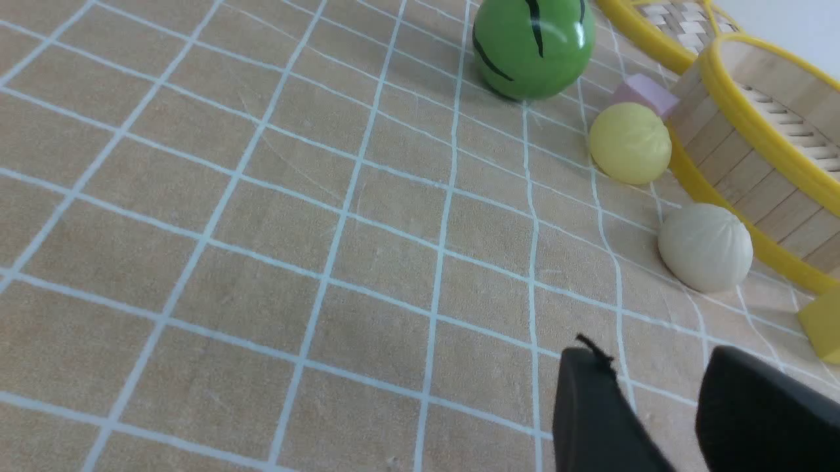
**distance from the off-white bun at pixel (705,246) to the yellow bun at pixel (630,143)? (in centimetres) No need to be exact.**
8

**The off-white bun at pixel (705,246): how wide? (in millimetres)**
54

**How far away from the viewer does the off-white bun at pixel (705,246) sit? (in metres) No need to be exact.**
0.32

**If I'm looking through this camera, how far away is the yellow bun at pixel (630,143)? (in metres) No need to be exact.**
0.36

